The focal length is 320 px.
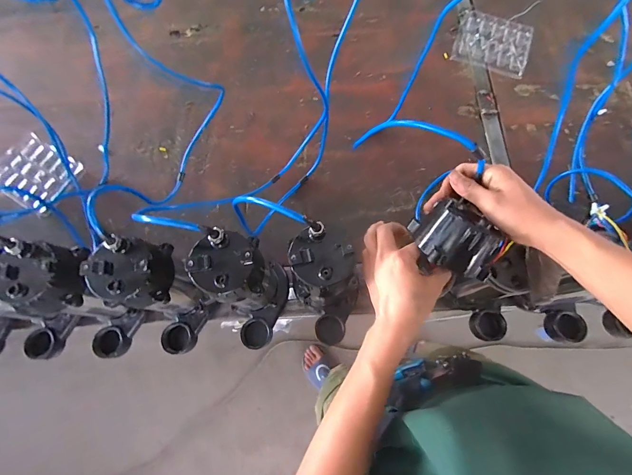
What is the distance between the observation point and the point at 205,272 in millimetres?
409

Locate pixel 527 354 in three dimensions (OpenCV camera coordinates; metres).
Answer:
(0.862, 0.478, 1.310)

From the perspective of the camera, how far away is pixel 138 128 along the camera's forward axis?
0.75 meters

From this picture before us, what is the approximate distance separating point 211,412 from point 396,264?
1.28 m

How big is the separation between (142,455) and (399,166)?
151.0 centimetres

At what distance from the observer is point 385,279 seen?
39.5 cm

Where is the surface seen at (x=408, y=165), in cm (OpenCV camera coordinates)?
(20.3, -15.8, 70.5)

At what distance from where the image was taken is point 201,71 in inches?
31.60

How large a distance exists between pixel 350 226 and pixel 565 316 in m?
0.42

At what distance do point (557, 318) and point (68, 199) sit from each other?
0.99 metres

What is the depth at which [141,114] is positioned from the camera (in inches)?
29.98

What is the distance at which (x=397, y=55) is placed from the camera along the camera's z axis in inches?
31.15

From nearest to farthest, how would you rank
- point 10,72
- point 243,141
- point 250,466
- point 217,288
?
point 217,288
point 243,141
point 10,72
point 250,466

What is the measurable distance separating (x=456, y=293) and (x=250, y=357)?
104.2 cm

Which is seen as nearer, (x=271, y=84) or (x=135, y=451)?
(x=271, y=84)

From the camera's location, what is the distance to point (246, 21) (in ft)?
2.80

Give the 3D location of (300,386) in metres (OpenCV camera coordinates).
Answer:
(-0.067, 0.641, 1.384)

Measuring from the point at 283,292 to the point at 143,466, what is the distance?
1246mm

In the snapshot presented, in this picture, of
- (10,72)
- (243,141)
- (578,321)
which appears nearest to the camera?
(578,321)

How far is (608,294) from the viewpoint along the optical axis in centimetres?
34.1

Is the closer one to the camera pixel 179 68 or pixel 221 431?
pixel 179 68

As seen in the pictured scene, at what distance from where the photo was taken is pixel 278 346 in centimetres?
140.8
